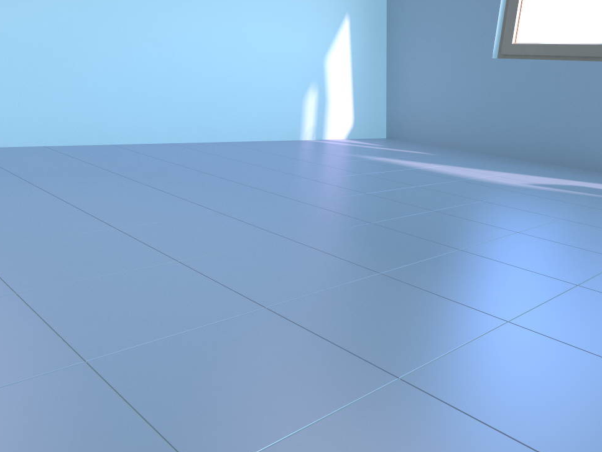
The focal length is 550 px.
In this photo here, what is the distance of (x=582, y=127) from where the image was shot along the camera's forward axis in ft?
12.3

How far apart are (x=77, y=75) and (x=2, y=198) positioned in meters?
1.45

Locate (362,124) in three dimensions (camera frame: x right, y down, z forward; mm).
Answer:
(525, -866, 4725)

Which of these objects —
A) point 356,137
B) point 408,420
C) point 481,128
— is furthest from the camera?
point 356,137

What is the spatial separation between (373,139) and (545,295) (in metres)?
3.51

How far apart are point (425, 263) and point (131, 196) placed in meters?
1.14

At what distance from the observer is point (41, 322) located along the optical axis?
1.04m

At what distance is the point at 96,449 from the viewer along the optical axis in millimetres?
709

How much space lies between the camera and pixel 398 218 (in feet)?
6.67

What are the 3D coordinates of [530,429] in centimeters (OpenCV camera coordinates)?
(34, 30, 82)

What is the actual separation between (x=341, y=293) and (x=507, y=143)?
331 cm

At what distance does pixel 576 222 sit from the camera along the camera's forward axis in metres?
2.18

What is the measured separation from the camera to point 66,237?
5.07ft

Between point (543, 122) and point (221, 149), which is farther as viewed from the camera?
point (543, 122)

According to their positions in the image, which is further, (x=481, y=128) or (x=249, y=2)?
(x=481, y=128)

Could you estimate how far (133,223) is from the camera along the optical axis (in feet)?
5.68

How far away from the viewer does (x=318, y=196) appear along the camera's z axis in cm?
232

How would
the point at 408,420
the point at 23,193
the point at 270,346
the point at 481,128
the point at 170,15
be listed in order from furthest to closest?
the point at 481,128 → the point at 170,15 → the point at 23,193 → the point at 270,346 → the point at 408,420

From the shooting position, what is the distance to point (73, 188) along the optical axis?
84.4 inches

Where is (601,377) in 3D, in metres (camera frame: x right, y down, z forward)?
(0.54, 0.27, 0.98)

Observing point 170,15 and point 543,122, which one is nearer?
point 170,15

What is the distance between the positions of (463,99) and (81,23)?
2827mm

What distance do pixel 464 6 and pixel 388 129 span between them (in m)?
1.17
